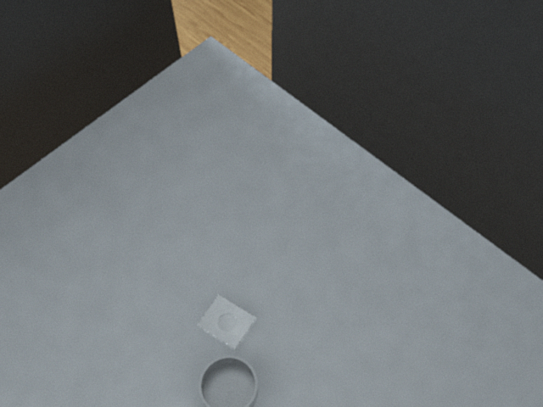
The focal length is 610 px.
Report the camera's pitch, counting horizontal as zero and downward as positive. 60 deg.
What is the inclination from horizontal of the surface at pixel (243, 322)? 0 deg.
